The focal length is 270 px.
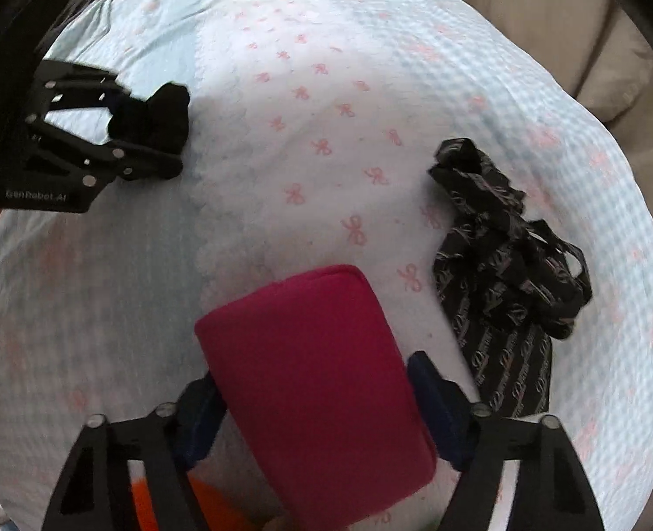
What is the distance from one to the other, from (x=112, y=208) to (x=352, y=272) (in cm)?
14.1

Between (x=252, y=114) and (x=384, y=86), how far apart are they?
0.100 m

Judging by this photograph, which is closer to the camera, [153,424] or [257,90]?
[153,424]

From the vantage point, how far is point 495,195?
10.8cm

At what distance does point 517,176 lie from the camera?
15.2cm

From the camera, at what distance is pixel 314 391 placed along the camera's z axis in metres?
0.079

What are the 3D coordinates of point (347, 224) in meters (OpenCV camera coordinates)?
(0.010, -0.020, 0.127)

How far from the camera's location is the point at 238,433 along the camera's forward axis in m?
0.094

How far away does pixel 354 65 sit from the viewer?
0.565ft

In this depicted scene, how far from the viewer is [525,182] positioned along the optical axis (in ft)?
0.497

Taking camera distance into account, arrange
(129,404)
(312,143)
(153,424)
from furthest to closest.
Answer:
(312,143) → (129,404) → (153,424)

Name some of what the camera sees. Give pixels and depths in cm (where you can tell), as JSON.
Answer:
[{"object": "black patterned fabric bag", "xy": [509, 266], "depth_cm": 10.6}, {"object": "magenta soft pouch", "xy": [321, 380], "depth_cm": 8.0}, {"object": "orange soft ball", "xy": [222, 522]}]

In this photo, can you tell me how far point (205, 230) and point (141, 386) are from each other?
0.268 ft

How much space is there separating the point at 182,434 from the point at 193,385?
0.87 inches

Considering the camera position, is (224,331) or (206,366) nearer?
(224,331)

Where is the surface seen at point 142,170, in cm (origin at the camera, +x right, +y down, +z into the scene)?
(-9.4, -5.1, 10.9)

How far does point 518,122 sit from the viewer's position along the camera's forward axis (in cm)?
17.4

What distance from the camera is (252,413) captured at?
0.076 metres
